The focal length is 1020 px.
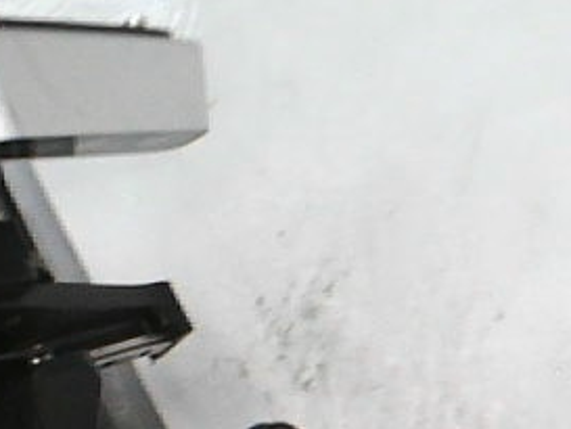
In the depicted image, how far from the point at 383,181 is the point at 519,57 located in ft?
0.212

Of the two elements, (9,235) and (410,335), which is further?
(410,335)

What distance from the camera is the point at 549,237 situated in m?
0.328

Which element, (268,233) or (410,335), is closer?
(410,335)

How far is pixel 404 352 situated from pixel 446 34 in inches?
4.98

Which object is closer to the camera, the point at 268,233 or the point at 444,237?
the point at 444,237

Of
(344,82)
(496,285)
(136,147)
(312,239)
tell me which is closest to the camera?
(136,147)

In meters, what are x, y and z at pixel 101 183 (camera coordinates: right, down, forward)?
(-0.087, -0.015, 0.486)

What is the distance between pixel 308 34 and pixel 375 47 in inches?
1.56

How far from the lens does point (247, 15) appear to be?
1.554ft

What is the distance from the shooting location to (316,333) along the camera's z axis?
1.210ft

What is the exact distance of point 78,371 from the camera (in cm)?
25.4

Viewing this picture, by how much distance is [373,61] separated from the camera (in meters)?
0.412

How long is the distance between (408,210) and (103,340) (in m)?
0.136

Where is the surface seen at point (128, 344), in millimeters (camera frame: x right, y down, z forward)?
(-45, 37, 288)

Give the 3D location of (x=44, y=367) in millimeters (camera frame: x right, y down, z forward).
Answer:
(-59, 37, 247)

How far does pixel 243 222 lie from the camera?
0.417 meters

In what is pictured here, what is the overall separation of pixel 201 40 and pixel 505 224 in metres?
0.203

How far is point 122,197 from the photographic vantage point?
47.2 centimetres

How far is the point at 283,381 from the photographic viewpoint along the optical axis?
368mm

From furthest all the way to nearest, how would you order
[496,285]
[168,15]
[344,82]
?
1. [168,15]
2. [344,82]
3. [496,285]

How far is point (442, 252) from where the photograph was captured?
352 millimetres

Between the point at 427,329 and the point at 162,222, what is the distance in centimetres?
15.1
